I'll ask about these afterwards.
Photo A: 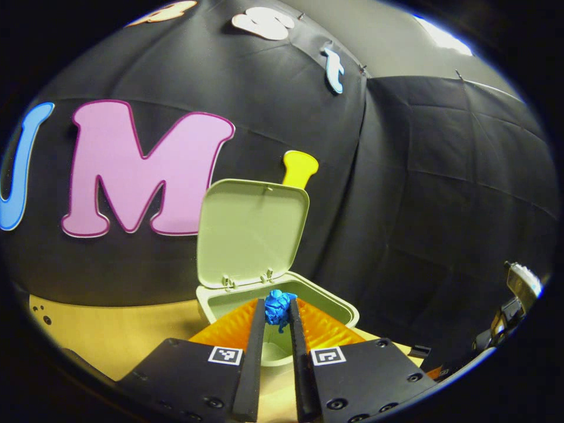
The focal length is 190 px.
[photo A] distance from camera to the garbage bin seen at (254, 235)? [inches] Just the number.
11.8

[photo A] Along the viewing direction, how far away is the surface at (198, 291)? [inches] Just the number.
9.7

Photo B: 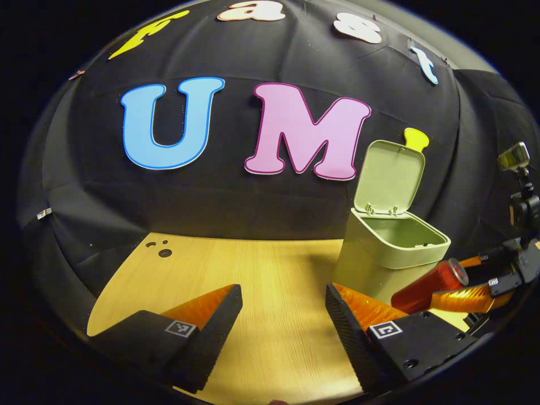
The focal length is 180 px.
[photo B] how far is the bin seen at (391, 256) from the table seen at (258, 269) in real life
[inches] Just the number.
15.6

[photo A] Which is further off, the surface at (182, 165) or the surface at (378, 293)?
surface at (378, 293)

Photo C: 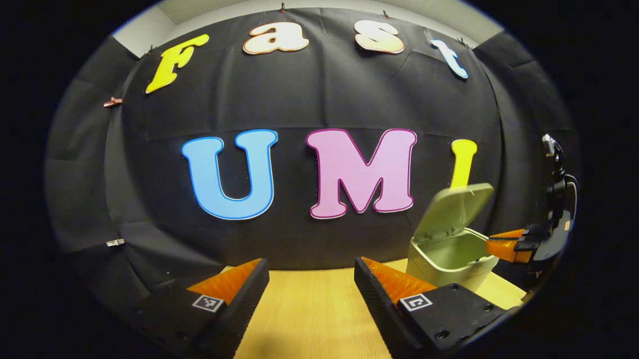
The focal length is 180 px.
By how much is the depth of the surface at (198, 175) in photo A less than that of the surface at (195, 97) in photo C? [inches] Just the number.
3.3

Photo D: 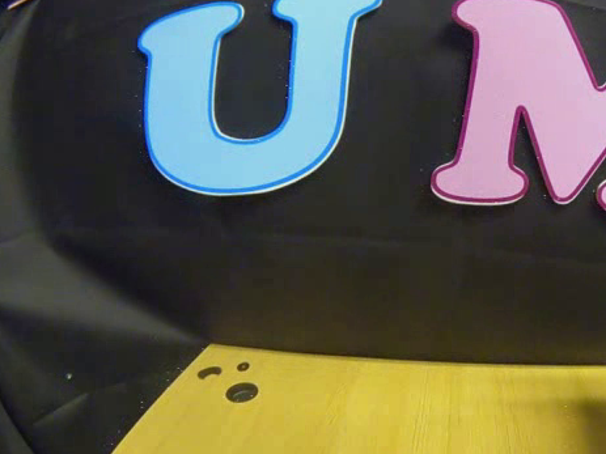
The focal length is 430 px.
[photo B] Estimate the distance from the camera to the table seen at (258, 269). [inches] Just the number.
20.6

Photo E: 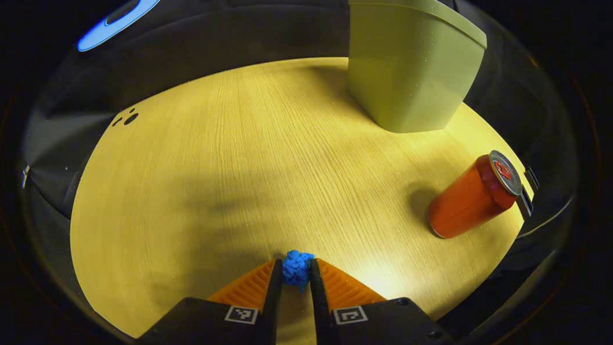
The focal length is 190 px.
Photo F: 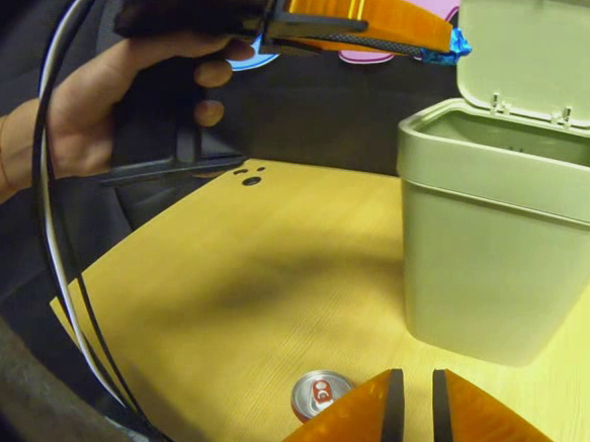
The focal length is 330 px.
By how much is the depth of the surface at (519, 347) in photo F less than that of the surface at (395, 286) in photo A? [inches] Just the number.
15.9

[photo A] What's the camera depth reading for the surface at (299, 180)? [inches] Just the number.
22.8

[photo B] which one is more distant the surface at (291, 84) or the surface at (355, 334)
surface at (291, 84)

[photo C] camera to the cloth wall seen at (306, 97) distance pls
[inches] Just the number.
19.1

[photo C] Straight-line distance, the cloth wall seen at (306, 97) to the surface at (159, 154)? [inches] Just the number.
22.5

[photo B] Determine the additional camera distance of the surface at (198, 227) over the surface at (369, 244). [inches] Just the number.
12.8

